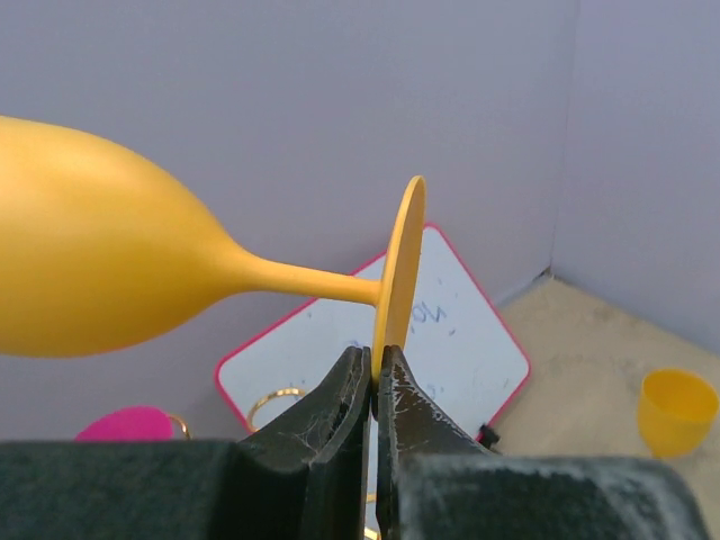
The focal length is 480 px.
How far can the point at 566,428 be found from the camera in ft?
2.319

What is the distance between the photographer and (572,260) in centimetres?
101.9

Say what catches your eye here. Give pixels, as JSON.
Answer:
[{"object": "orange wine glass", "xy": [53, 270]}]

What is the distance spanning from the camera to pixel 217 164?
0.554 m

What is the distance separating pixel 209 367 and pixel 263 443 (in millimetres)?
617

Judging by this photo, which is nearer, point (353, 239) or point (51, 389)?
point (51, 389)

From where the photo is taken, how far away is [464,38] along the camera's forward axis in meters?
0.687

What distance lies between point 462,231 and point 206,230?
0.733m

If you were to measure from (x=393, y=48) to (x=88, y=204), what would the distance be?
0.570 m

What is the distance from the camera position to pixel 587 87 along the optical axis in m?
0.847

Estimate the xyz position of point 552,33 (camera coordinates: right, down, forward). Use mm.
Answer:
(327, -401, 791)

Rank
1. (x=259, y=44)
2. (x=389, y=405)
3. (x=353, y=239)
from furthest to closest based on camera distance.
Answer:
(x=353, y=239)
(x=259, y=44)
(x=389, y=405)

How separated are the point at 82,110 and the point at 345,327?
0.370 metres

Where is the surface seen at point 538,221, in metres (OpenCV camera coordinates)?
(0.373, -0.102, 0.979)

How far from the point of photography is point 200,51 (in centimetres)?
50.0

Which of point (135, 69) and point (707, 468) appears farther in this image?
point (707, 468)

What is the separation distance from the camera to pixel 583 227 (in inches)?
38.00

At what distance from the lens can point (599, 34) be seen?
0.799 m
